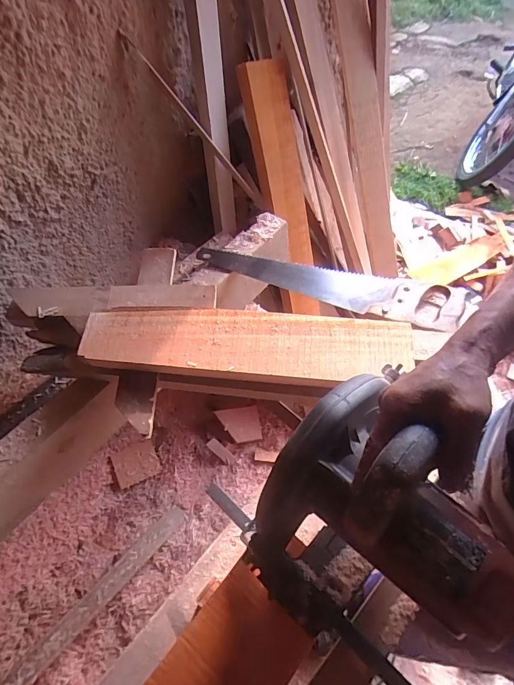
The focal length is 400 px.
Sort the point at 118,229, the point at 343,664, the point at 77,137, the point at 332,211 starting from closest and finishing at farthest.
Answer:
the point at 343,664
the point at 77,137
the point at 118,229
the point at 332,211

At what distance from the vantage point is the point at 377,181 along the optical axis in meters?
1.081

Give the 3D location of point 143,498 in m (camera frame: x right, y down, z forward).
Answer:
(-0.343, 0.474, 1.199)

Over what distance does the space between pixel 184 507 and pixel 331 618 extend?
884 mm

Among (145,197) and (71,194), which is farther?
(145,197)

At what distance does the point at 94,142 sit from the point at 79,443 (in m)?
0.555

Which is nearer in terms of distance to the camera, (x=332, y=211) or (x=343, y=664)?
(x=343, y=664)

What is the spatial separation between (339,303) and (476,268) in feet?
3.544

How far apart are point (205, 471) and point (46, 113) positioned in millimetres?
1023

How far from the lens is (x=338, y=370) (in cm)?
59.1

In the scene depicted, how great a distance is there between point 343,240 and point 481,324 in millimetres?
971

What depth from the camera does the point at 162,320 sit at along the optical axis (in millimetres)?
633

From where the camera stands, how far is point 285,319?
63.2 centimetres

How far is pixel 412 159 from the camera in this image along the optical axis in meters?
2.363

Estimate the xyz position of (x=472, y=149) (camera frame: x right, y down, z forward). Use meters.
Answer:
(1.188, -1.067, 2.184)

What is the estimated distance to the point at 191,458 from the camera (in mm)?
1268

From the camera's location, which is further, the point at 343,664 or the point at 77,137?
the point at 77,137

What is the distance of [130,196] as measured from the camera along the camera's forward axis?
867 mm

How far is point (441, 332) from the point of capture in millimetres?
659

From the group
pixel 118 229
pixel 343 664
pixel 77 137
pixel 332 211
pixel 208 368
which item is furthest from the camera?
pixel 332 211

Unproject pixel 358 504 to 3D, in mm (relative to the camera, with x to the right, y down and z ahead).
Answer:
(82, 130, 318)

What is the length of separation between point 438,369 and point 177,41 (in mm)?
821

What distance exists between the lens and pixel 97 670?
1.003 m
